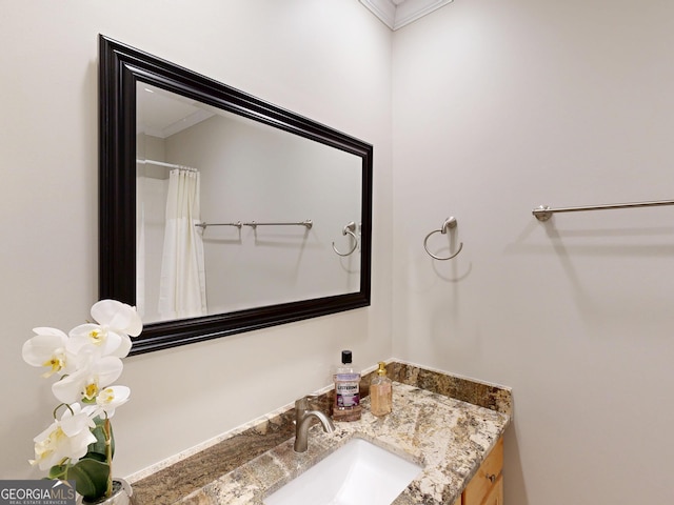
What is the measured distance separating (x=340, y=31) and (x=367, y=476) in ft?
5.12

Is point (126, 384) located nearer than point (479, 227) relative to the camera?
Yes

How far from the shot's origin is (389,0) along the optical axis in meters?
1.47

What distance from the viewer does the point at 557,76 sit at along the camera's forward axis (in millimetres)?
1151

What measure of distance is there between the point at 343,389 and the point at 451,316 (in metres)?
0.53

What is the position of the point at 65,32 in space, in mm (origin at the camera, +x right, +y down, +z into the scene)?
(-538, -438, 673)

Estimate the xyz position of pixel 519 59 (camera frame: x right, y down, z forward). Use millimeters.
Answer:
(661, -699, 1227)

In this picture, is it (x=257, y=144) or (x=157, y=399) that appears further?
(x=257, y=144)

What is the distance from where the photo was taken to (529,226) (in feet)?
3.93

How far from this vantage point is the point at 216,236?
2.99ft

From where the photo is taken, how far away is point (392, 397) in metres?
1.35

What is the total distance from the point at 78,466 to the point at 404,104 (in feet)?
5.19

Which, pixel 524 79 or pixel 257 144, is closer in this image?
pixel 257 144

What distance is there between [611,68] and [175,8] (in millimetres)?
1275

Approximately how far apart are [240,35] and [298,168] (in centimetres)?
41

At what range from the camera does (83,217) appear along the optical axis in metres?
0.70

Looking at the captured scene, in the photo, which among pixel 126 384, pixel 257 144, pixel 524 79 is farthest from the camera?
pixel 524 79

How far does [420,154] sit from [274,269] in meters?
0.84

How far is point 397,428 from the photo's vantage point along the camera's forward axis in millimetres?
1149

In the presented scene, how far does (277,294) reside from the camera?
3.51 feet

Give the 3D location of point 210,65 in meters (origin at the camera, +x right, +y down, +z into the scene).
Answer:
(-0.33, -0.49, 0.89)

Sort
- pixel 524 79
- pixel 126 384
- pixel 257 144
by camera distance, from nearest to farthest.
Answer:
pixel 126 384, pixel 257 144, pixel 524 79

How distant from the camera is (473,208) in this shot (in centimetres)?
132
